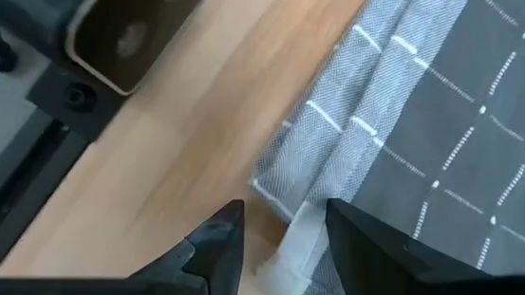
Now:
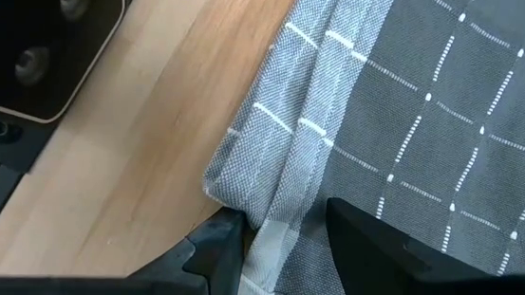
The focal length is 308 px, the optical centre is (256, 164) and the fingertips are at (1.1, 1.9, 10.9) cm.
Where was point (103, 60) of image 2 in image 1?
[176, 42]
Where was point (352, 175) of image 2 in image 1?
[398, 176]
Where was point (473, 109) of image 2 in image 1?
out of view
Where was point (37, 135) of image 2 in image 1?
[106, 108]
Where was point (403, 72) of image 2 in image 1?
[461, 83]
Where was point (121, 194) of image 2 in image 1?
[177, 171]
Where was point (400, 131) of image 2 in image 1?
[451, 140]
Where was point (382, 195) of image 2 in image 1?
[425, 200]
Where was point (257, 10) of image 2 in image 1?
[325, 8]
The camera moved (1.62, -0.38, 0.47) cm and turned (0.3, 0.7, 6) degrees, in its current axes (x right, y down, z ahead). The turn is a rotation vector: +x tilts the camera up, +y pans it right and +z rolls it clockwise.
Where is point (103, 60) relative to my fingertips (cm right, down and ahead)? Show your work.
In image 1: (176, 42)
Lens distortion: small
Without the rotation = (176, 42) rotated by (-0.3, -0.7, -6) degrees = (160, 53)
Shift in x = 160 − 103 = 57 px
Pixels from centre = 160 − 256 = -96 px
Depth = (focal length × move right − pixels from centre × move ahead) ÷ shift = (308 × 1.62 − (-96) × 0.47) ÷ 57 = (498.96 − (-45.12)) ÷ 57 = 544.08 ÷ 57 = 9.5 cm
Right of the camera = (x − centre x) × depth ÷ focal length = (103 − 256) × 9.5 ÷ 308 = -4.7 cm
Down from the camera = (y − centre y) × depth ÷ focal length = (60 − 164) × 9.5 ÷ 308 = -3.2 cm
Offset = (right, down, depth) − fingertips = (-4.7, -3.2, 9.5) − (1.1, 1.9, 10.9) = (-5.8, -5.1, -1.4) cm
Would closing now pinch that exact spot? no
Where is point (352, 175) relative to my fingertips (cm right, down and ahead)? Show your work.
In image 1: (398, 176)
Lens distortion: small
Without the rotation = (398, 176) rotated by (-0.3, -0.7, -6) degrees = (394, 163)
Shift in x = 394 − 352 = 42 px
Pixels from centre = 394 − 256 = 138 px
Depth = (focal length × move right − pixels from centre × move ahead) ÷ shift = (308 × 1.62 − 138 × 0.47) ÷ 42 = (498.96 − 64.86) ÷ 42 = 434.1 ÷ 42 = 10.3 cm
Right of the camera = (x − centre x) × depth ÷ focal length = (352 − 256) × 10.3 ÷ 308 = 3.2 cm
Down from the camera = (y − centre y) × depth ÷ focal length = (175 − 164) × 10.3 ÷ 308 = 0.4 cm
Offset = (right, down, depth) − fingertips = (3.2, 0.4, 10.3) − (1.1, 1.9, 10.9) = (2.1, -1.5, -0.6) cm
Would closing now pinch that exact spot? maybe
